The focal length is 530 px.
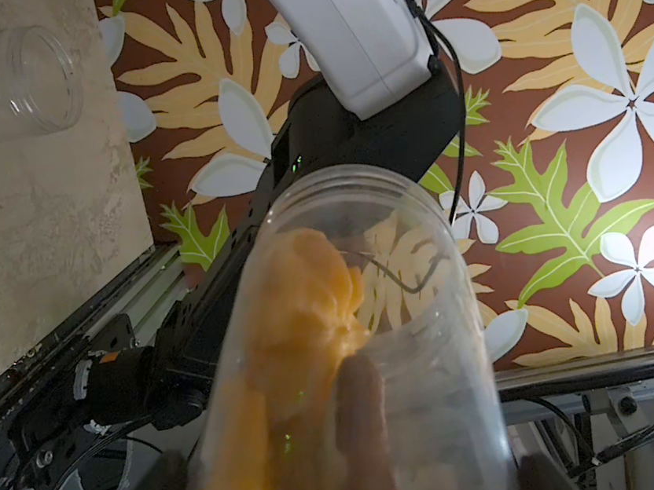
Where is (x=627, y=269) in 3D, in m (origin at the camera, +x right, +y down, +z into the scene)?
(0.450, 0.032, 0.772)

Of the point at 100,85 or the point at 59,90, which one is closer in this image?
the point at 59,90

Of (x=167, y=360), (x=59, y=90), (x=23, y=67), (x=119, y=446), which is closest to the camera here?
(x=23, y=67)

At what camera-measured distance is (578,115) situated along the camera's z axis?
2.349 feet

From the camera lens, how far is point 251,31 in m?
0.72

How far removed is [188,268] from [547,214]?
1.784 ft

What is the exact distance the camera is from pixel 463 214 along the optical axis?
76.9 cm

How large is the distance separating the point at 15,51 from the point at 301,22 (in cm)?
18.3

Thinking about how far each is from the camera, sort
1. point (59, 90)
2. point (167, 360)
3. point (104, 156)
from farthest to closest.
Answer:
point (104, 156)
point (167, 360)
point (59, 90)

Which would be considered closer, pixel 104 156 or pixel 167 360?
pixel 167 360

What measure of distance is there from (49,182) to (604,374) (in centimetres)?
76.3

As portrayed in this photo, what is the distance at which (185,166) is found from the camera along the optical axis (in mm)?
786

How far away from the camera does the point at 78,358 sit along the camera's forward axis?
0.53 meters

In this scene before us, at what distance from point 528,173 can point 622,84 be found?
170 mm

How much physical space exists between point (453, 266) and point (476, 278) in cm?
71.0

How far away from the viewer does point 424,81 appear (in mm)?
270

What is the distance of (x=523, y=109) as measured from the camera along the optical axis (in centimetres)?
72.0

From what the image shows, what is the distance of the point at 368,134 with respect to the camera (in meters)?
0.28

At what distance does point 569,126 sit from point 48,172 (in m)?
0.65

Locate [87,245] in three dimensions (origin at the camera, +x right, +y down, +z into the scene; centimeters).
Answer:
(-25.3, -0.3, 57.9)

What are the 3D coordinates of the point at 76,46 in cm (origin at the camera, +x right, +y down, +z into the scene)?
(-28.8, -21.8, 60.8)

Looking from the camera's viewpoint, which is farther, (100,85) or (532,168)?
(532,168)

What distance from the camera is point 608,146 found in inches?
28.52
